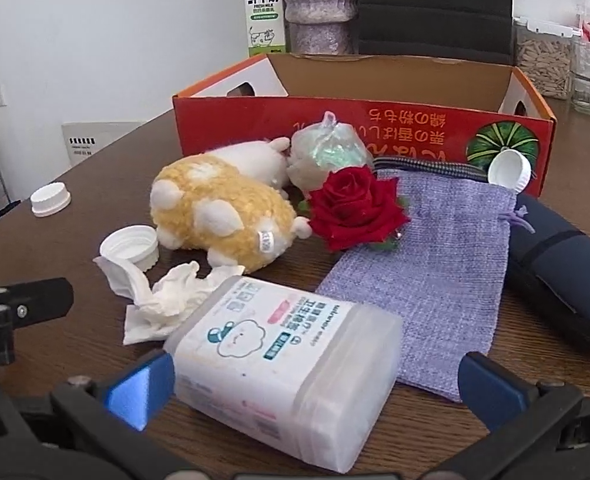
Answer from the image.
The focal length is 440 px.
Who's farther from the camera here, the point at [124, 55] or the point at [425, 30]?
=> The point at [124, 55].
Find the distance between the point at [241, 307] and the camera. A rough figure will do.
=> 181 mm.
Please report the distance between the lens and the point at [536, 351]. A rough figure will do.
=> 193 mm.
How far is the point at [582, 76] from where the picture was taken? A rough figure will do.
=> 524 mm.
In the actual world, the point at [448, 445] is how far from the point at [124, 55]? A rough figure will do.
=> 1137 mm.
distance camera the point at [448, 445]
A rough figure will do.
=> 159 mm.
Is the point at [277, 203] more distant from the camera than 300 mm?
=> No.
